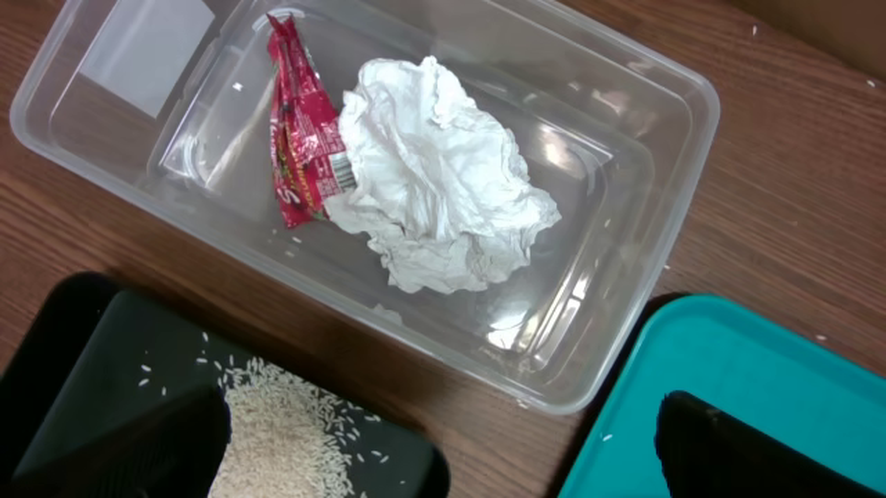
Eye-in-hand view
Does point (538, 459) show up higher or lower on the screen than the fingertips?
lower
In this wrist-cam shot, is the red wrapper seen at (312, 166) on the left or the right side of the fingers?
left
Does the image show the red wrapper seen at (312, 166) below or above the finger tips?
above
